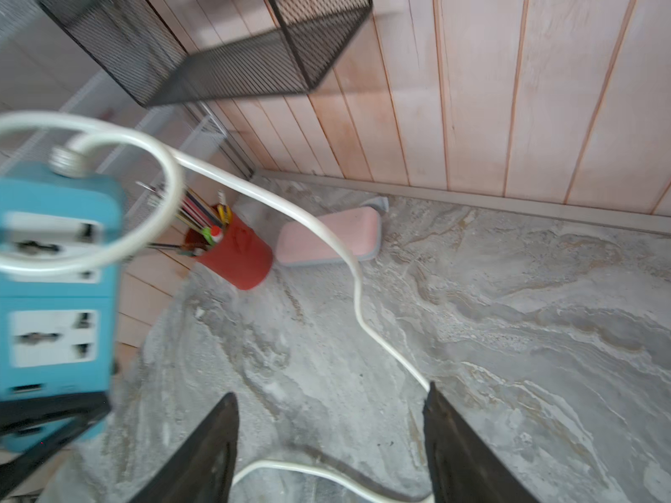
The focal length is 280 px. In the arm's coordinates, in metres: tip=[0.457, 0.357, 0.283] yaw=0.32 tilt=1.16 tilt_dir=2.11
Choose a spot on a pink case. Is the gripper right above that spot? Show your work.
Pink case: pixel (354, 224)
Spot straight below the gripper: (449, 453)
Error right in the image ≈ -0.067 m
Error up in the image ≈ 0.257 m
Image right, in the arm's axes = (cos(yaw), sin(yaw)) = (cos(0.32), sin(0.32)) = (0.949, 0.315)
Image up, in the arm's axes = (-sin(yaw), cos(yaw)) = (-0.315, 0.949)
Move = error right × image right + error up × image up = -0.067 × (0.949, 0.315) + 0.257 × (-0.315, 0.949) = (-0.145, 0.223) m
Target = tip + move = (0.457, 0.357) + (-0.145, 0.223) = (0.312, 0.580) m
Distance to move = √((-0.145)² + 0.223²) = 0.266 m
Lined up (within 0.02 m)? 0.266 ≥ 0.02, so no
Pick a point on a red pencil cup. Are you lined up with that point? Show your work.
Red pencil cup: pixel (239, 259)
Spot straight below the gripper: (449, 453)
Error right in the image ≈ -0.249 m
Error up in the image ≈ 0.234 m
Image right, in the arm's axes = (cos(yaw), sin(yaw)) = (cos(0.32), sin(0.32)) = (0.949, 0.315)
Image up, in the arm's axes = (-sin(yaw), cos(yaw)) = (-0.315, 0.949)
Move = error right × image right + error up × image up = -0.249 × (0.949, 0.315) + 0.234 × (-0.315, 0.949) = (-0.310, 0.144) m
Target = tip + move = (0.457, 0.357) + (-0.310, 0.144) = (0.147, 0.501) m
Distance to move = √((-0.310)² + 0.144²) = 0.342 m
Lined up (within 0.02 m)? 0.342 ≥ 0.02, so no
